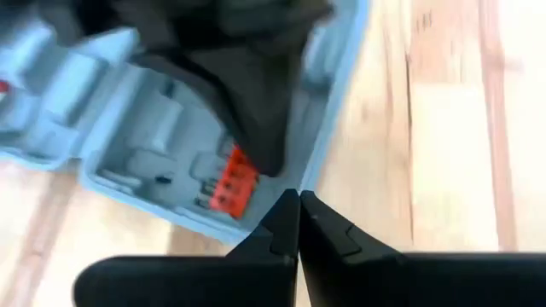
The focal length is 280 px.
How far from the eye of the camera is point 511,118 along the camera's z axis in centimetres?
16.0

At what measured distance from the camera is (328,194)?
15.4 centimetres

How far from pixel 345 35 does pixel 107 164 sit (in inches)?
6.68

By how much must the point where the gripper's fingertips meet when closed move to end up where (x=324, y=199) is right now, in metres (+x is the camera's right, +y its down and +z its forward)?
(0.017, 0.005, 0.044)

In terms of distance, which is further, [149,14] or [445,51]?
[445,51]

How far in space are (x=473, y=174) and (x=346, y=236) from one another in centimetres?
12.7

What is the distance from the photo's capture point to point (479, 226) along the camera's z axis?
0.473 ft

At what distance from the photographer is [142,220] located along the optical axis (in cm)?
15.7

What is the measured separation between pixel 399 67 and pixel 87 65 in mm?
200

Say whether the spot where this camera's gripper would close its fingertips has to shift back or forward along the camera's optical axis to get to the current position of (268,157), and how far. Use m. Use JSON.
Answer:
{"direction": "forward", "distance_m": 0.025}

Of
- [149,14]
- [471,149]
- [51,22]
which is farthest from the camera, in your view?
[471,149]

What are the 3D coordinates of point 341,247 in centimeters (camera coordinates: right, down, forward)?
(1.5, 2.1, 6.2)

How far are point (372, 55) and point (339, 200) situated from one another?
0.098 meters

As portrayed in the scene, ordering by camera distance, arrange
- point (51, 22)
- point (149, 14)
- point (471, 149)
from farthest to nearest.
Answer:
point (471, 149) > point (51, 22) > point (149, 14)

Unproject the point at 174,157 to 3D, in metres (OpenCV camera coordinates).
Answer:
(-0.062, 0.001, 0.169)

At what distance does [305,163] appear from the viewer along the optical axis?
15.7cm

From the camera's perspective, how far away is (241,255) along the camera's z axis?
5.7 cm

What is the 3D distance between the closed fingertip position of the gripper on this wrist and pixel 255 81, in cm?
5.1

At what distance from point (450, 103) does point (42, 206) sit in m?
0.252

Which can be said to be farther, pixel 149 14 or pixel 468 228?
pixel 468 228

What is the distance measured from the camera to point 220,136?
169mm

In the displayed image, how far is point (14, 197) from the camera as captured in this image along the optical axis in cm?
16.6

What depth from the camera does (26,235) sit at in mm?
158

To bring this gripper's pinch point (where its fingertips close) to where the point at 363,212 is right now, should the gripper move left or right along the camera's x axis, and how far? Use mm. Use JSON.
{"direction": "right", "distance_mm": 38}

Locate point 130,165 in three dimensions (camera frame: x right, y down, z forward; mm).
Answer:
(-89, 5, 170)

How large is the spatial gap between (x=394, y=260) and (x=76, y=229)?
18.0 cm
